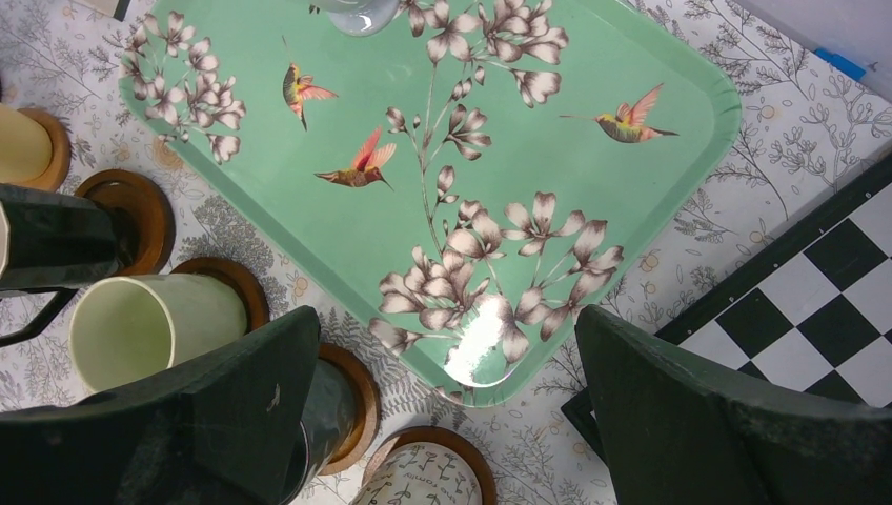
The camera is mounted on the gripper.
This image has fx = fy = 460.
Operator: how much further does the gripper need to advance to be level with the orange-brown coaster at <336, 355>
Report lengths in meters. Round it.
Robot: About 0.10 m along the axis.
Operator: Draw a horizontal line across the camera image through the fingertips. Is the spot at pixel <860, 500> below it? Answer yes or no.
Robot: Yes.
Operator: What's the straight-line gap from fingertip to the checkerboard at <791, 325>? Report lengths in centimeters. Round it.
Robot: About 28 cm.
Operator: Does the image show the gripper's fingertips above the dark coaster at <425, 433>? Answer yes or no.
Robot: Yes.
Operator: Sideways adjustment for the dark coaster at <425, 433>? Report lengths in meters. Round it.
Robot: Probably 0.02 m left.
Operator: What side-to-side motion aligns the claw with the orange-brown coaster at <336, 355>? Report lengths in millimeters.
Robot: Should be 94 mm left.
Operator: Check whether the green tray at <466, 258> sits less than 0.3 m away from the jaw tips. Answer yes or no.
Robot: Yes.
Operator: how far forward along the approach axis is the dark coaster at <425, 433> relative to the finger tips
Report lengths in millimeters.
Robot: About 43 mm along the axis.
